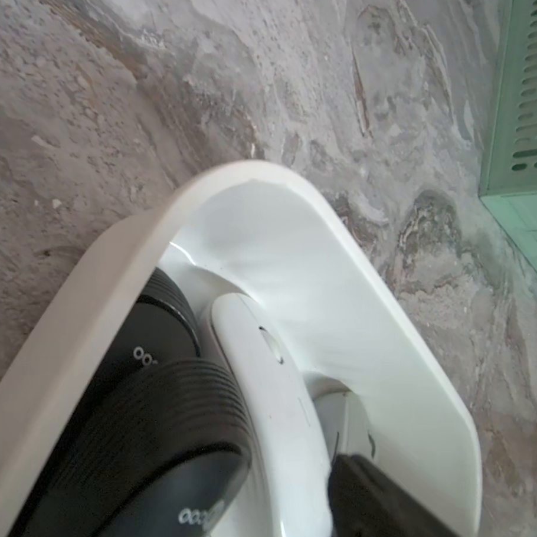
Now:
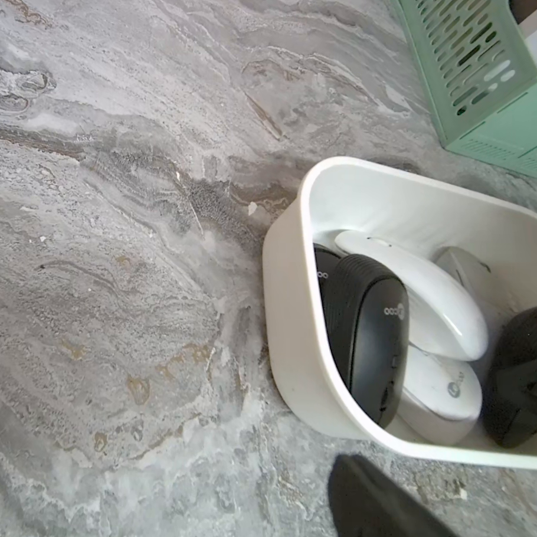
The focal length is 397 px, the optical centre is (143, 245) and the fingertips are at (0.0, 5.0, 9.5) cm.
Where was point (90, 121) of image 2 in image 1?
[167, 11]
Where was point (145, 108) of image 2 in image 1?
[242, 21]
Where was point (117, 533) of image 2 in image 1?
out of view
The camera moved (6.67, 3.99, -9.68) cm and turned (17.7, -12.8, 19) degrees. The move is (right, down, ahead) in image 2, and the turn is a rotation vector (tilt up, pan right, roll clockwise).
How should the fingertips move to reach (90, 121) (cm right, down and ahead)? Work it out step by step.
Same point in image 1: (167, 11)
Lens distortion: small
Corrected for the turn = (167, 11) rotated by (-17.7, 12.8, -19) degrees = (197, 141)
Parallax in x = 197 - 90 = 107 px
Pixels from centre = 197 - 143 = 54 px
Depth = (focal length * move right - pixels from centre * move ahead) / parallax = (397 * 6.67 - 54 * (-9.68)) / 107 = (2647.99 - (-522.72)) / 107 = 3170.71 / 107 = 29.6 cm
Right of the camera ≈ -4.0 cm
Down from the camera ≈ -8.7 cm
Offset = (right, down, depth) - fingertips = (-4.0, -8.7, 29.6) - (0.0, 5.0, 9.5) = (-4.0, -13.7, 20.1) cm
If I closed now, would that point be between the fingertips? no
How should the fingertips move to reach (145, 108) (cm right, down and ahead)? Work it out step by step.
Same point in image 1: (242, 21)
Lens distortion: small
Corrected for the turn = (242, 21) rotated by (-17.7, 12.8, -19) degrees = (266, 121)
Parallax in x = 266 - 145 = 121 px
Pixels from centre = 266 - 143 = 123 px
Depth = (focal length * move right - pixels from centre * move ahead) / parallax = (397 * 6.67 - 123 * (-9.68)) / 121 = (2647.99 - (-1190.64)) / 121 = 3838.63 / 121 = 31.7 cm
Right of the camera ≈ 0.2 cm
Down from the camera ≈ -10.3 cm
Offset = (right, down, depth) - fingertips = (0.2, -10.3, 31.7) - (0.0, 5.0, 9.5) = (0.2, -15.3, 22.2) cm
If I closed now, would that point be between the fingertips? no
